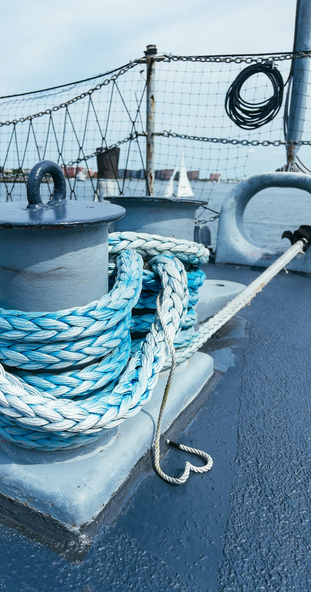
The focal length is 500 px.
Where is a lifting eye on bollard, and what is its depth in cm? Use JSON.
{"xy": [37, 182], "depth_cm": 125.4}
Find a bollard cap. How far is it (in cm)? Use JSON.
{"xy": [158, 199], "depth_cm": 169.8}
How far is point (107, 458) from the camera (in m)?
1.351
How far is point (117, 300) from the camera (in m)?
1.294
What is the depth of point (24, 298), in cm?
124.1
